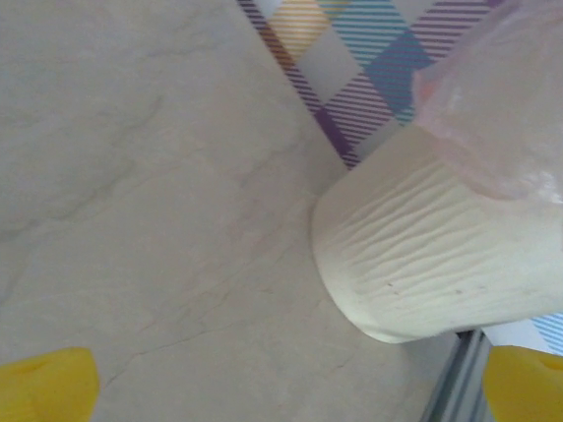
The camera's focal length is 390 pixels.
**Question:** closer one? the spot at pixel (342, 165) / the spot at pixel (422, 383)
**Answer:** The spot at pixel (422, 383)

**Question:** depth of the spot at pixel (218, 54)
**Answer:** Roughly 20.1 inches

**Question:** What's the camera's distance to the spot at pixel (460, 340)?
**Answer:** Roughly 22.1 inches

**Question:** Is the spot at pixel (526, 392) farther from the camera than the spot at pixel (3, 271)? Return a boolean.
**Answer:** False

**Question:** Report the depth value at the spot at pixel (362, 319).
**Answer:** Roughly 16.5 inches

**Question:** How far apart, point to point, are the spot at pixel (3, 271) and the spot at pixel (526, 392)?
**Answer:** Roughly 11.6 inches

